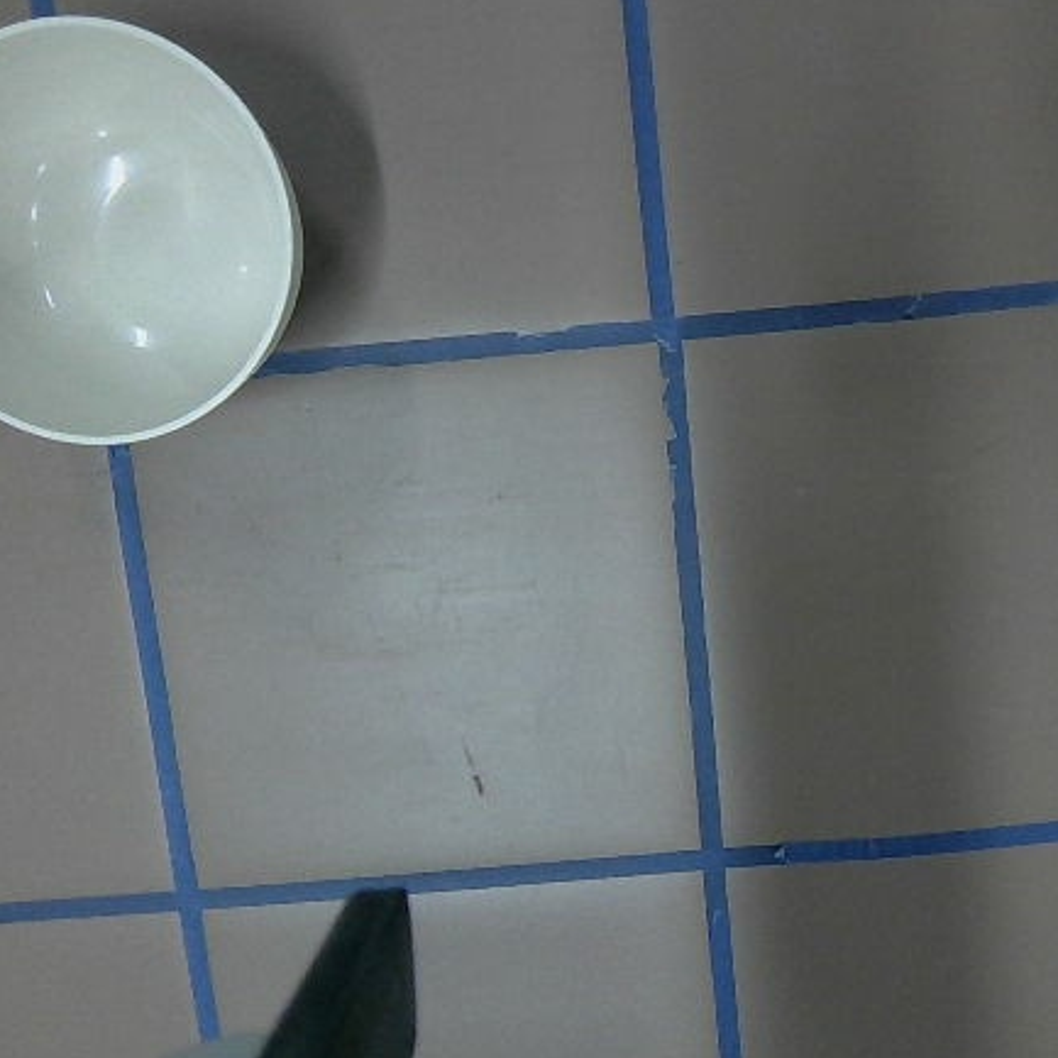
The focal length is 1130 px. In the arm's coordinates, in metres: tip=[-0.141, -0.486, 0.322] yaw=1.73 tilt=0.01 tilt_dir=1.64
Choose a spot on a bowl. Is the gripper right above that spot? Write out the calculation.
Bowl: at (89, 216)
Spot straight below the gripper: (693, 545)
Offset right in the image ≈ -0.249 m
Offset up in the image ≈ 0.143 m
Image right, in the arm's axes = (cos(yaw), sin(yaw)) = (cos(1.73), sin(1.73)) = (-0.159, 0.987)
Image up, in the arm's axes = (-sin(yaw), cos(yaw)) = (-0.987, -0.159)
Move = offset right × image right + offset up × image up = -0.249 × (-0.159, 0.987) + 0.143 × (-0.987, -0.159) = (-0.102, -0.269) m
Target = tip + move = (-0.141, -0.486) + (-0.102, -0.269) = (-0.243, -0.755) m
Distance to move = √((-0.102)² + (-0.269)²) = 0.288 m
Lined up (within 0.02 m)? 0.288 ≥ 0.02, so no
